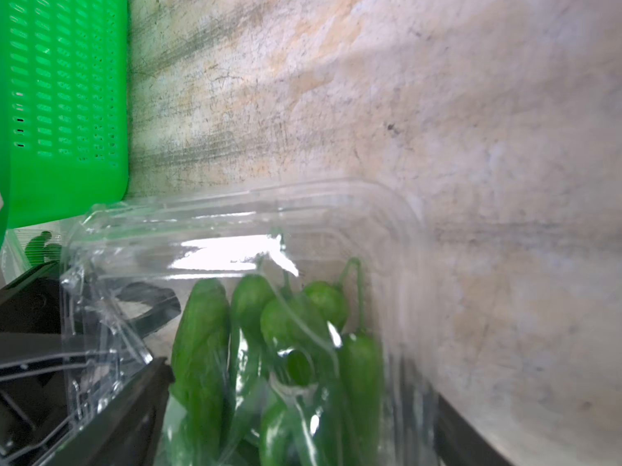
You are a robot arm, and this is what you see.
<question>Is the target, the green basket near (x=32, y=43), left or right of where the fingers are? Tell me briefly.</question>
<answer>Going by the photo, left.</answer>
<question>How far forward along the gripper's pointing direction does the green basket near (x=32, y=43) sit relative to the gripper's fingertips? (Unit: mm) Tell me briefly.</question>
<answer>Close to 145 millimeters.</answer>
<question>End effector frame, image vertical: up or down toward the green basket near (x=32, y=43)? Tell me briefly.</question>
<answer>Up in the wrist-cam view.</answer>
